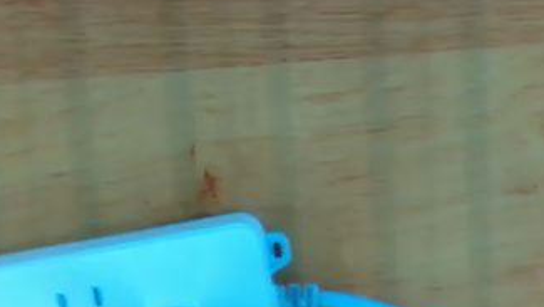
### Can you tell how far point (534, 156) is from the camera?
0.304 m

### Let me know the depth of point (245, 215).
0.293 m

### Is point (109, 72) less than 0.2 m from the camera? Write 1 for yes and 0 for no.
0

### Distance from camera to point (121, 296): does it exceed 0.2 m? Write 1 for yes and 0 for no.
1

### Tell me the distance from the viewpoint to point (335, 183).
0.304 m

